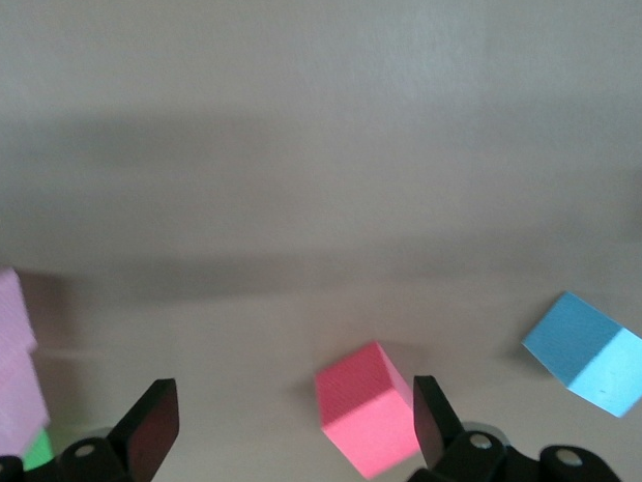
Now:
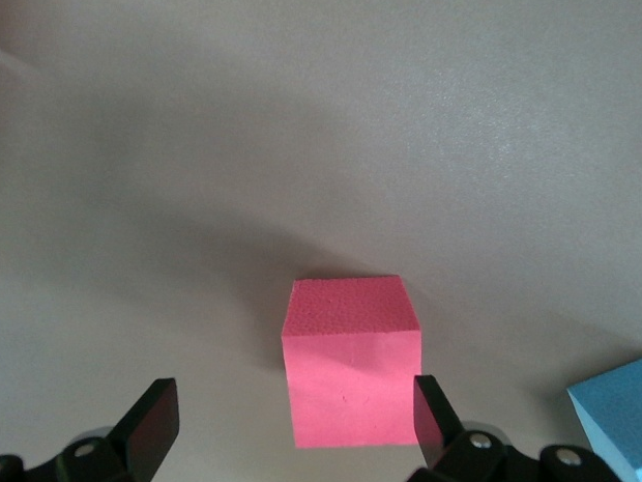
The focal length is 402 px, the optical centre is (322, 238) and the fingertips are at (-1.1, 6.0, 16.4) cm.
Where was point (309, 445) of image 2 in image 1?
[371, 475]
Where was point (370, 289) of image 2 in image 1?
[360, 363]
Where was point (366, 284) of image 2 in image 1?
[356, 359]
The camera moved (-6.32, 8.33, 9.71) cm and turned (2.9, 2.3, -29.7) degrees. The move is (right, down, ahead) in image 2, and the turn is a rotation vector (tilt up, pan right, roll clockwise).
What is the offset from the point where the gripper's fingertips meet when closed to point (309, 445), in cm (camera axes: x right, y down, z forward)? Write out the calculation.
In image 1: (371, 475)
Lens distortion: small
With the camera's turn undone = (371, 475) rotated by (-2.9, -2.3, 29.7) degrees = (224, 492)
Shift in x = 224 − 309 = -85 px
Pixels from centre = 224 − 322 = -98 px
Depth = (focal length × move right − pixels from centre × move ahead) ÷ shift = (402 × (-6.32) − (-98) × 9.71) ÷ (-85) = (-2540.64 − (-951.58)) ÷ (-85) = -1589.06 ÷ (-85) = 18.7 cm
Right of the camera = (x − centre x) × depth ÷ focal length = (309 − 322) × 18.7 ÷ 402 = -0.6 cm
Down from the camera = (y − centre y) × depth ÷ focal length = (445 − 238) × 18.7 ÷ 402 = 9.6 cm
From the fingertips = (right, down, depth) − fingertips = (-0.6, 9.6, 18.7) − (-1.1, 6.0, 16.4) = (0.5, 3.6, 2.3) cm
Would the fingertips close on that exact spot? no
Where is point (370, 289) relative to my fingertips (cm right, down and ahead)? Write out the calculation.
In image 1: (360, 363)
Lens distortion: small
With the camera's turn undone = (360, 363) rotated by (-2.9, -2.3, 29.7) degrees = (272, 383)
Shift in x = 272 − 370 = -98 px
Pixels from centre = 272 − 322 = -50 px
Depth = (focal length × move right − pixels from centre × move ahead) ÷ shift = (402 × (-6.32) − (-50) × 9.71) ÷ (-98) = (-2540.64 − (-485.5)) ÷ (-98) = -2055.14 ÷ (-98) = 21.0 cm
Right of the camera = (x − centre x) × depth ÷ focal length = (370 − 322) × 21.0 ÷ 402 = 2.5 cm
Down from the camera = (y − centre y) × depth ÷ focal length = (289 − 238) × 21.0 ÷ 402 = 2.7 cm
From the fingertips = (right, down, depth) − fingertips = (2.5, 2.7, 21.0) − (-1.1, 6.0, 16.4) = (3.6, -3.3, 4.6) cm
Would the fingertips close on that exact spot? no
